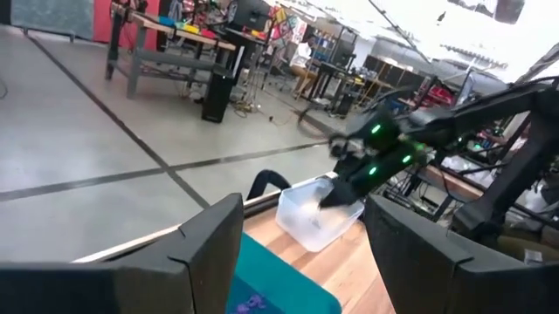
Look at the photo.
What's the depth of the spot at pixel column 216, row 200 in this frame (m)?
2.082 metres
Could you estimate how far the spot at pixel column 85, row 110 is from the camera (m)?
2.568 metres
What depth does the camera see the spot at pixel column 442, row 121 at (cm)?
46.4 centimetres
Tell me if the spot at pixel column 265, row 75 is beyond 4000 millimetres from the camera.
Yes
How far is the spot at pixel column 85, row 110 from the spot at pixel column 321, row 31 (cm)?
428.2 centimetres
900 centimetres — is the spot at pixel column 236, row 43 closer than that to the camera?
Yes
